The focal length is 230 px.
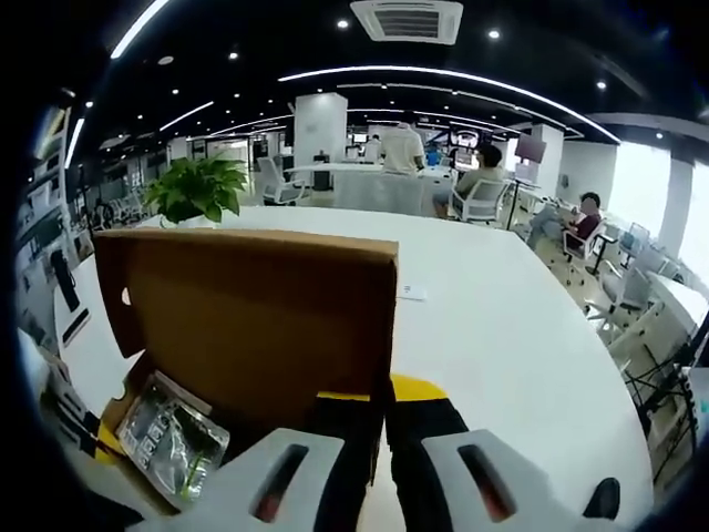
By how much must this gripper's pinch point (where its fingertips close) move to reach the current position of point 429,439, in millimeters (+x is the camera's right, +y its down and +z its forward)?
(7, -2, -69)

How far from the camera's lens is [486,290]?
512 millimetres

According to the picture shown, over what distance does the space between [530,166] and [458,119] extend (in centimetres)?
338.4

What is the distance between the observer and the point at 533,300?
47.6 centimetres

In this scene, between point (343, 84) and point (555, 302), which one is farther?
point (343, 84)

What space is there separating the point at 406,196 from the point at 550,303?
905mm

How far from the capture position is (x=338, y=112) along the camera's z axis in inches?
181.09

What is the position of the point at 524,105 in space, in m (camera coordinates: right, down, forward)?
(3.422, -3.724, 3.418)

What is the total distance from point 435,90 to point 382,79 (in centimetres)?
126.2

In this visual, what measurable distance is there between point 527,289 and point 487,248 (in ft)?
0.832

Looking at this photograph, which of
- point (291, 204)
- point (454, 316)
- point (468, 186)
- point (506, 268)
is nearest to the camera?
point (454, 316)

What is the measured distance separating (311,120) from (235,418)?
5.814 meters

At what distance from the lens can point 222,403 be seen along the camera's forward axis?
162 mm

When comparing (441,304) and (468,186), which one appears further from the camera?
(468,186)

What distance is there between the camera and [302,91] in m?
4.127

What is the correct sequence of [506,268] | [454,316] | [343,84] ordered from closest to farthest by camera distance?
[454,316] → [506,268] → [343,84]

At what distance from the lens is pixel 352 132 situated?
535.3 centimetres

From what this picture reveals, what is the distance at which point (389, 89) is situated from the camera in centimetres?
426.5

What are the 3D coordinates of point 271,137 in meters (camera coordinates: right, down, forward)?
(-2.565, -3.399, 4.867)

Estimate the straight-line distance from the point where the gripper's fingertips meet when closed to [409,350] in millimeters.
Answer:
243

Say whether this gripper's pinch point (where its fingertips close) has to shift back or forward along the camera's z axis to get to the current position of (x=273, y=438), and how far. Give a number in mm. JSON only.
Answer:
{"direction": "back", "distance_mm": 74}

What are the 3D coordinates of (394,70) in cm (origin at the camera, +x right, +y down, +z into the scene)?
(43.7, -392.1, 329.6)

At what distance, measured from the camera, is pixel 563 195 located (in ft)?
13.181

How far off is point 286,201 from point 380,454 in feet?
9.055

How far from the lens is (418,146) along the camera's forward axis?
89.83 inches

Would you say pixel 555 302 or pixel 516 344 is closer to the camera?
pixel 516 344

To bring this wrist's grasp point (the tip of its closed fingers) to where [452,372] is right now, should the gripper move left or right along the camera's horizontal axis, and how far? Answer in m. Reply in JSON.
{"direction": "right", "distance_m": 0.109}
